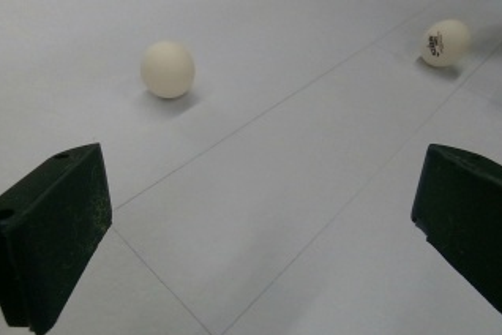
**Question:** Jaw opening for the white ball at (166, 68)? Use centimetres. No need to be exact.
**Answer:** 4 cm.

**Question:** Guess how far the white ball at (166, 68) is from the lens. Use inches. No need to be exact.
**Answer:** 9 in.

